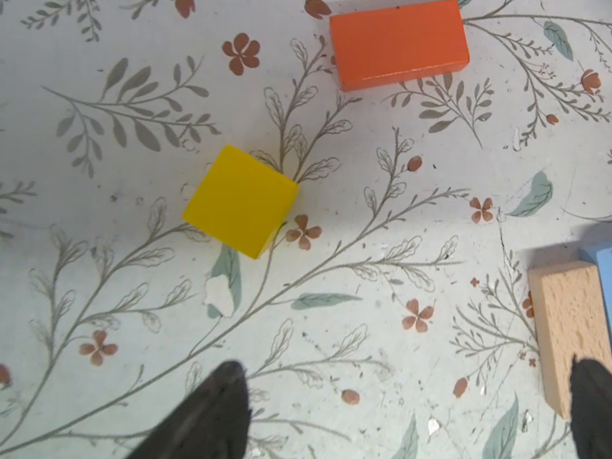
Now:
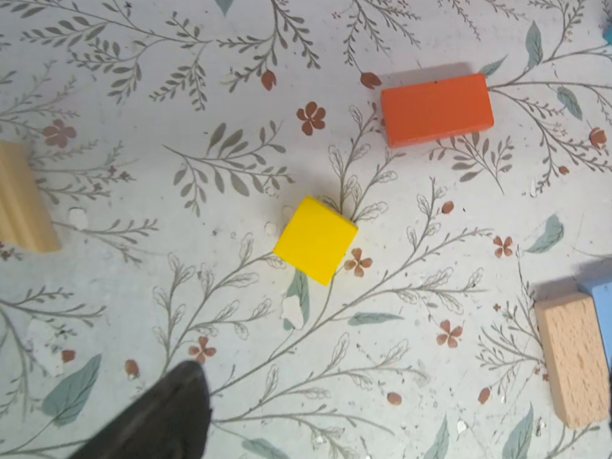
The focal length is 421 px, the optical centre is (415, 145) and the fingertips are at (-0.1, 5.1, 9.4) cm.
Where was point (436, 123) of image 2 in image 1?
[399, 61]
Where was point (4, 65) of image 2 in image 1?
out of view
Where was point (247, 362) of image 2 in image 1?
[160, 361]
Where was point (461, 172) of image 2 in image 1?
[431, 121]
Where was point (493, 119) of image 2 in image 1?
[469, 58]
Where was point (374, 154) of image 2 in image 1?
[323, 99]
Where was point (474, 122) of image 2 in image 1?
[446, 60]
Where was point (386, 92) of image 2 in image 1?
[337, 22]
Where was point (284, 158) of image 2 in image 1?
[207, 103]
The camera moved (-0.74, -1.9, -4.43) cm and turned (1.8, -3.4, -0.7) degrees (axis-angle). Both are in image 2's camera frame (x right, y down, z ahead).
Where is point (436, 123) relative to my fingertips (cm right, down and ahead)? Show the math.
In image 1: (399, 61)
Lens distortion: small
Corrected for the turn = (399, 61) rotated by (-1.8, 3.4, 0.7) degrees = (425, 75)
Parallax in y = 75 - 123 = -48 px
Pixels from centre = 75 - 145 = -70 px
Depth = (focal length * move down - pixels from centre * move ahead) / parallax = (421 * (-1.9) - (-70) * (-4.43)) / (-48) = (-799.9 - 310.1) / (-48) = -1110 / (-48) = 23.1 cm
Right of the camera = (x - centre x) * depth / focal length = (436 - 415) * 23.1 / 421 = 1.2 cm
Down from the camera = (y - centre y) * depth / focal length = (123 - 145) * 23.1 / 421 = -1.2 cm
Offset = (right, down, depth) - fingertips = (1.2, -1.2, 23.1) - (-0.1, 5.1, 9.4) = (1.3, -6.3, 13.7) cm
Between the fingers? no
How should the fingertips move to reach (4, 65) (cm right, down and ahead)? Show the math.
In image 1: out of view, so can't triangulate
Depth by eye ~ 21.9 cm
Right of the camera ~ -21.3 cm
Down from the camera ~ -3.9 cm
Offset = (right, down, depth) - fingertips = (-21.3, -3.9, 21.9) - (-0.1, 5.1, 9.4) = (-21.2, -9.0, 12.5) cm
Between the fingers? no
